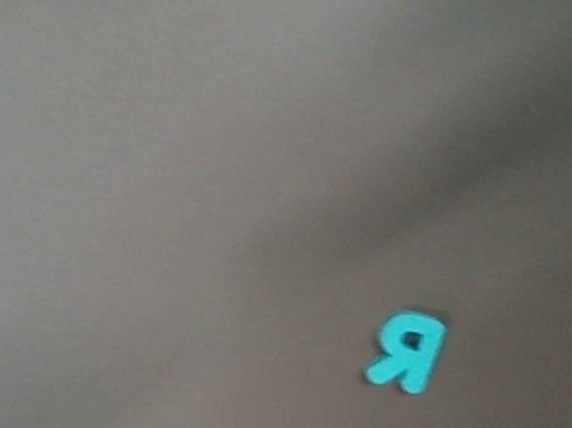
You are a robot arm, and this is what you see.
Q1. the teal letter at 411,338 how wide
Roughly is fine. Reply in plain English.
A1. Somewhere near 3 cm.

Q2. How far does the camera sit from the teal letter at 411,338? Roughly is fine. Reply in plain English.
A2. It's 33 cm away.

